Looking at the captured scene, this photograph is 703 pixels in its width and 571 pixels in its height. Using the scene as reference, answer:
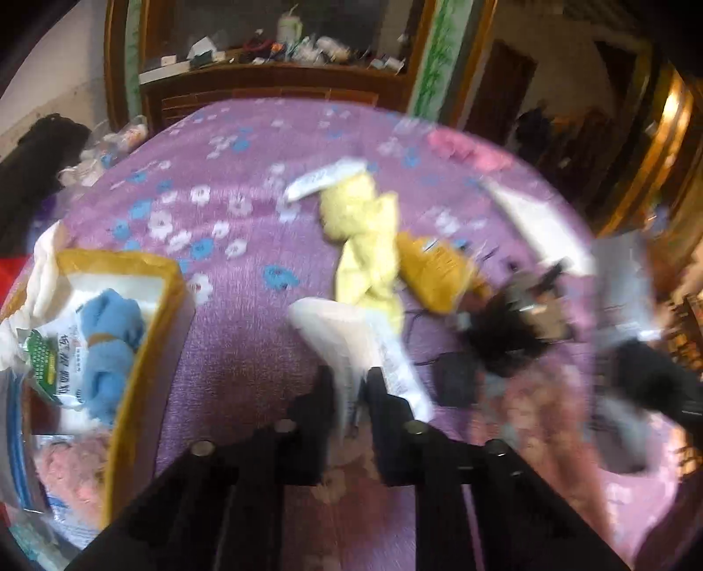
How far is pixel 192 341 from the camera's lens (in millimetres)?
146

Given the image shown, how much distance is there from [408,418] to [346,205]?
15.7 cm

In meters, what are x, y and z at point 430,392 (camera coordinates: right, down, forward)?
(0.050, 0.054, 0.151)

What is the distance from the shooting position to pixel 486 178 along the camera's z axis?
1.281 ft

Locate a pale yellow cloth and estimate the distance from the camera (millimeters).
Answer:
(365,229), 184 millimeters

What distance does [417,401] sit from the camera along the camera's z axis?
5.24 inches

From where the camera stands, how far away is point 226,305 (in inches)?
6.49

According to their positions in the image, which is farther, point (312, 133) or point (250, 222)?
point (312, 133)

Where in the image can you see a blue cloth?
(110, 347)

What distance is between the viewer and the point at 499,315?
0.148 metres

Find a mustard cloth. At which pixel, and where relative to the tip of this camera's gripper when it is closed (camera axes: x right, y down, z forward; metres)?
(435,272), offset (0.059, -0.055, 0.042)

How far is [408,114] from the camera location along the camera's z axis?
1011mm

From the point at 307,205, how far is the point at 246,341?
134 millimetres

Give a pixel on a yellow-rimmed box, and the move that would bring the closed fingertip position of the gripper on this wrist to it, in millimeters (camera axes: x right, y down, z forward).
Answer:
(155, 322), offset (-92, -25, -24)

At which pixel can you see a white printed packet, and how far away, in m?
(352, 347), 0.131 m

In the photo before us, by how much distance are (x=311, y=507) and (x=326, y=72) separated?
4.006 ft

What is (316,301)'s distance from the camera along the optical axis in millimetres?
147

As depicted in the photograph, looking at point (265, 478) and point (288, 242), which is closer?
point (265, 478)

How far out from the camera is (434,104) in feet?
3.346

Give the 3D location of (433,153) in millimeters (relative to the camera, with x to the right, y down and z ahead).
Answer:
(155, -269, 413)

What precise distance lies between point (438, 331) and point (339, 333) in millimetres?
79
